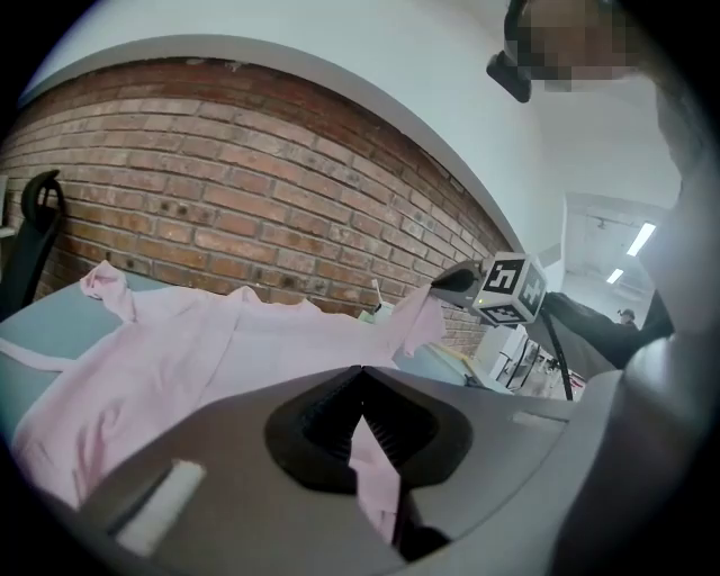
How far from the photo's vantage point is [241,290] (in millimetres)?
412

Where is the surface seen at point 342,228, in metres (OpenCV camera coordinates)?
(-0.050, -0.179, 0.502)

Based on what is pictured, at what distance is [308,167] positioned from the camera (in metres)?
0.408

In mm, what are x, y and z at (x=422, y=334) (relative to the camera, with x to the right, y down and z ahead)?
(140, 105, 354)

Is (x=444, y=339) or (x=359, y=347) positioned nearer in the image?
(x=359, y=347)

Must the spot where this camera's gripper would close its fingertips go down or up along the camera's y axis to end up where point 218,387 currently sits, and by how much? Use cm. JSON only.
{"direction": "down", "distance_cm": 7.9}

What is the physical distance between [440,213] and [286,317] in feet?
2.301

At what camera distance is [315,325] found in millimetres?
432

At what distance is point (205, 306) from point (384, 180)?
0.625 m

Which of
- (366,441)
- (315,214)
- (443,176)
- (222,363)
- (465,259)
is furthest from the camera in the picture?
(465,259)

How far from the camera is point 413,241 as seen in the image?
2.060ft

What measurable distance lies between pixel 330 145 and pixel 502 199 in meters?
0.787

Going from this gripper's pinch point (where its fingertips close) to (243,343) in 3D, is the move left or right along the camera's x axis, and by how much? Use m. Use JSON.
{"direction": "left", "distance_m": 0.219}

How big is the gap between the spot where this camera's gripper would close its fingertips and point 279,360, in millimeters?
228

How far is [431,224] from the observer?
2.104 feet

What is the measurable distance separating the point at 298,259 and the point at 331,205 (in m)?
0.186

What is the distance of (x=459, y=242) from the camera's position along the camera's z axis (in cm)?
74.7

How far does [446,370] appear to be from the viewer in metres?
0.431

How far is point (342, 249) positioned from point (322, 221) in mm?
106

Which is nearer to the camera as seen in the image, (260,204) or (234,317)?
(234,317)

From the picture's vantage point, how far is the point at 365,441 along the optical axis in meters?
0.165

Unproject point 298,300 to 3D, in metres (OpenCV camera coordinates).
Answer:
(-0.186, 0.043, 0.509)

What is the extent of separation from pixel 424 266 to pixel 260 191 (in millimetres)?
643

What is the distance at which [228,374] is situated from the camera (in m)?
0.194

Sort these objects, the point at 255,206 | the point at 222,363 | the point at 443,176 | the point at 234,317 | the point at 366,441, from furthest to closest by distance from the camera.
the point at 443,176 > the point at 255,206 > the point at 234,317 > the point at 222,363 > the point at 366,441

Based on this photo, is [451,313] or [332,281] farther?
[451,313]

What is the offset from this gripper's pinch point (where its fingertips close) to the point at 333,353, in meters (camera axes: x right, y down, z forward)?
(-0.061, 0.086, 0.230)
